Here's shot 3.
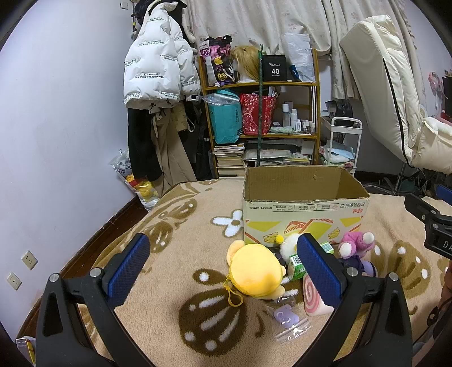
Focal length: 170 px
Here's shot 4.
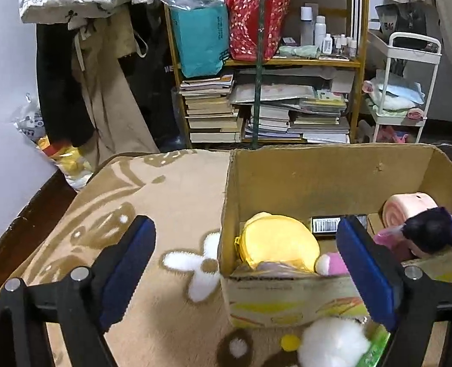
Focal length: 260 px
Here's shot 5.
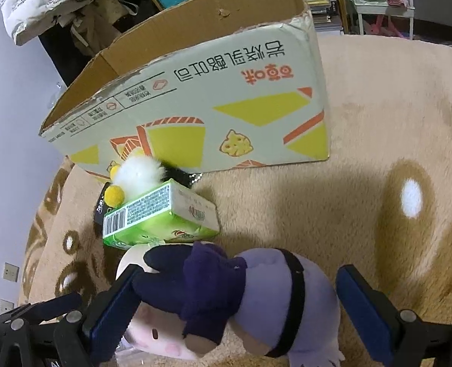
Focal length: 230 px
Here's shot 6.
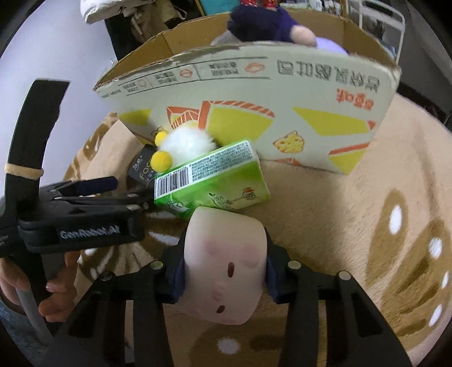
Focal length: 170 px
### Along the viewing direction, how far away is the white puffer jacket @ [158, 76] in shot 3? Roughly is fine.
It's 65 cm away.

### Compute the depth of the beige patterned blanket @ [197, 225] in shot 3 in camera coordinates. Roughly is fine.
It's roughly 40 cm from the lens.

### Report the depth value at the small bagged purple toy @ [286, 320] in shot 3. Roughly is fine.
The small bagged purple toy @ [286, 320] in shot 3 sits about 18 cm away.

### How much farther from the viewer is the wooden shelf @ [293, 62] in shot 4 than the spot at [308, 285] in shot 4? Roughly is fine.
Estimated 66 cm.

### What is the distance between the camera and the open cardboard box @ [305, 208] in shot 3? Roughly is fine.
I'd estimate 26 cm.

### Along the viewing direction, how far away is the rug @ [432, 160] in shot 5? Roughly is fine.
The camera is 13 cm from the rug @ [432, 160] in shot 5.

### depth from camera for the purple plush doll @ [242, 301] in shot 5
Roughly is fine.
About 9 cm.

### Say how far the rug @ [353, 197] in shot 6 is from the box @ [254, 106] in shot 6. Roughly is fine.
Close to 12 cm.

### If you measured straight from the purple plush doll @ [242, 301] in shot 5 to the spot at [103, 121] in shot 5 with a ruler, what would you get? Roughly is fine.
Looks like 15 cm.

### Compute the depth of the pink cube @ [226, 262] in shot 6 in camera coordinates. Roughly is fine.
About 8 cm from the camera.

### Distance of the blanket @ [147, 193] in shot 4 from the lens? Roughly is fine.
Depth: 39 cm.

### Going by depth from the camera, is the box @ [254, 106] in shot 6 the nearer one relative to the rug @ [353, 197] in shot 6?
yes

